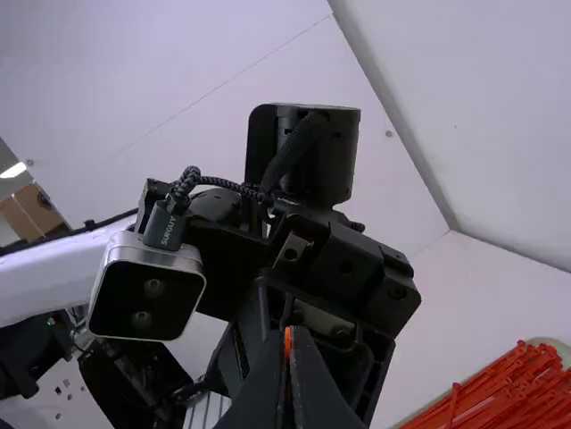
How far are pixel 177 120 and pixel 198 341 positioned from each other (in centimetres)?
54.8

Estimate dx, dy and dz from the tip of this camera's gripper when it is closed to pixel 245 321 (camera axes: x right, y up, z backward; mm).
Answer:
(-18, -9, -55)

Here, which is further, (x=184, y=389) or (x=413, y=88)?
(x=184, y=389)

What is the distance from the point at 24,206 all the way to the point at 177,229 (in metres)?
2.945

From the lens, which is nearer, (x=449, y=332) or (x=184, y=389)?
(x=449, y=332)

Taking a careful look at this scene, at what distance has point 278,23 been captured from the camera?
789 millimetres

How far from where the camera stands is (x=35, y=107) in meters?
0.764

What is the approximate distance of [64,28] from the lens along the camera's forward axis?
742 millimetres

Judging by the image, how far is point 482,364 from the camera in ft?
1.715

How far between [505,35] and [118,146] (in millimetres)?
762

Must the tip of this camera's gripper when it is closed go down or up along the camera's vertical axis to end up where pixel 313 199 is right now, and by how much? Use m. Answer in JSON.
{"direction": "up", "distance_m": 0.046}

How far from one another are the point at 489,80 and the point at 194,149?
602 millimetres

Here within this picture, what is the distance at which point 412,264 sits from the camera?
0.885 m

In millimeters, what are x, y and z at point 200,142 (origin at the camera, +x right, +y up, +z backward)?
(-201, 177, -814)

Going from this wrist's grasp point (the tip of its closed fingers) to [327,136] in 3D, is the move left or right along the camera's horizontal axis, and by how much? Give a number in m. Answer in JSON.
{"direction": "right", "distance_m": 0.023}

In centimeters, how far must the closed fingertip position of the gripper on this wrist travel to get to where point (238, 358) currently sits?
6.2

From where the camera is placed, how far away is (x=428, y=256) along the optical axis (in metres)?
0.870

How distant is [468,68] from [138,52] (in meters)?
0.668

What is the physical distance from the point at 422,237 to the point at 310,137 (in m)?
0.800

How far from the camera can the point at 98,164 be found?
797 mm

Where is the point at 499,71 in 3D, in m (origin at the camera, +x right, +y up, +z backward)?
(0.321, 0.221, -0.523)

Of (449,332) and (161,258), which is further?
(449,332)

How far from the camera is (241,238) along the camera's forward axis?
165 millimetres

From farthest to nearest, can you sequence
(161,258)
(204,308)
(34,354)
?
(34,354) → (204,308) → (161,258)

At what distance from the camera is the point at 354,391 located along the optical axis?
13.7 centimetres

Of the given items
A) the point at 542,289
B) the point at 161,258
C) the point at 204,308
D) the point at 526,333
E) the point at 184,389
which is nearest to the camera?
the point at 161,258

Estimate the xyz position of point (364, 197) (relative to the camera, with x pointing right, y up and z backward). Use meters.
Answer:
(0.196, 0.054, -0.883)
